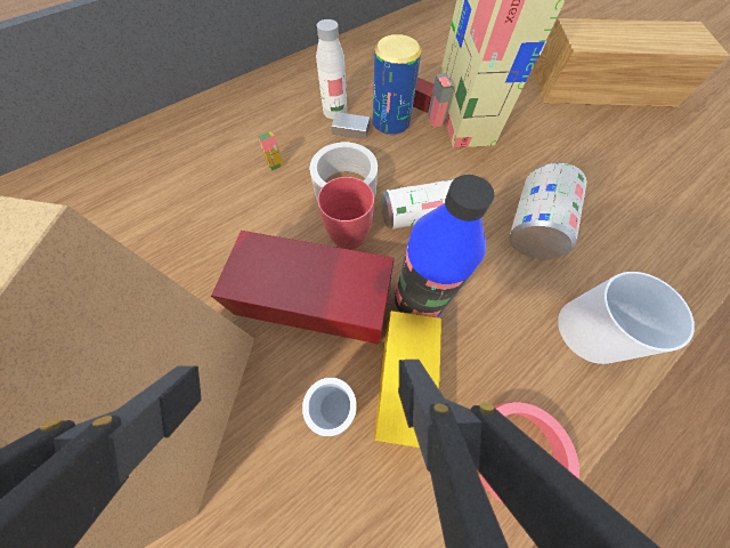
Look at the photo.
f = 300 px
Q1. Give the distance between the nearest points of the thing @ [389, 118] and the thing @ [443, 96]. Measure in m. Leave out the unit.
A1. 0.036

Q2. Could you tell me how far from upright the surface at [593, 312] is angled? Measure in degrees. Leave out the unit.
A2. 1

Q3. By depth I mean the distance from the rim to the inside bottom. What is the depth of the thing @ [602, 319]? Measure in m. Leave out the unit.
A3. 0.074

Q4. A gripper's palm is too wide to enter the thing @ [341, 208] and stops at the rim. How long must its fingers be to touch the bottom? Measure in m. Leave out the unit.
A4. 0.077

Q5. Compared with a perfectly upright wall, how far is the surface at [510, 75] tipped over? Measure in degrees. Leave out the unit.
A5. 0

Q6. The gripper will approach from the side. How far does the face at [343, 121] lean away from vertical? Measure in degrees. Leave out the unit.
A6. 88

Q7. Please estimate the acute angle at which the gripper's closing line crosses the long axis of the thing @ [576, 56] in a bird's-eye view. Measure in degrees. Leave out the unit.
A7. 4

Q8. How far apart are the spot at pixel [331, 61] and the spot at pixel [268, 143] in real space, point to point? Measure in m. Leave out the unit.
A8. 0.157

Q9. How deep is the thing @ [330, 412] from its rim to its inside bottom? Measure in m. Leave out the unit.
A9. 0.066

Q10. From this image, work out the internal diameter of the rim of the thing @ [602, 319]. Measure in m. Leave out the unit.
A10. 0.078

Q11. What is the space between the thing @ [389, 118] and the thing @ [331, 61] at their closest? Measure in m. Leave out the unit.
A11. 0.050

